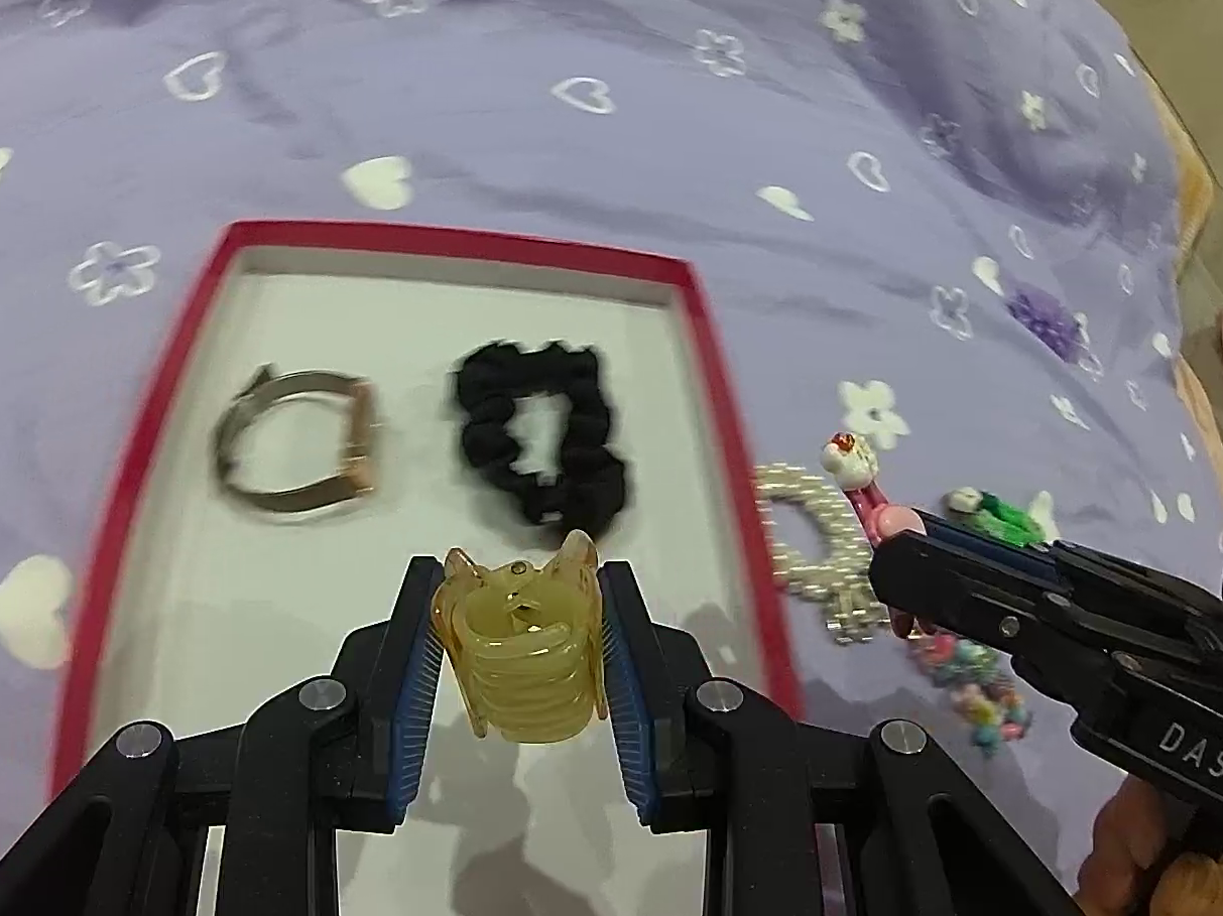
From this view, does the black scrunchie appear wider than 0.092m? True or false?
False.
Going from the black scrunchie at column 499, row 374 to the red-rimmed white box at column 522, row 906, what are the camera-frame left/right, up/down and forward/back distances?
0.008m right, 0.155m down, 0.090m back.
